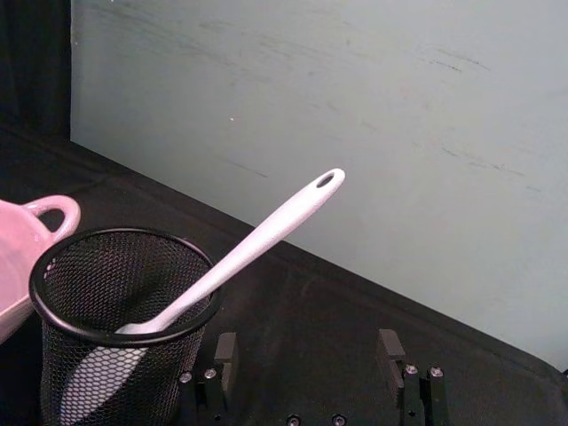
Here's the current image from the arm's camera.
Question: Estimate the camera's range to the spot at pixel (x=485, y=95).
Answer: about 23.2 inches

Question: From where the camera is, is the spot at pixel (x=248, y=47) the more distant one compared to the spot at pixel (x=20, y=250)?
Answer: yes

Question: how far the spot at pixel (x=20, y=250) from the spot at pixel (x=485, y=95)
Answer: about 26.5 inches

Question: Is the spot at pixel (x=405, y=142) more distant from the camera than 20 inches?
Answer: yes

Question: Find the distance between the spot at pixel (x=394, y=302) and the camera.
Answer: about 15.9 inches

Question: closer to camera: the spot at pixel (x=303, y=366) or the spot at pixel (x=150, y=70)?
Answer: the spot at pixel (x=303, y=366)

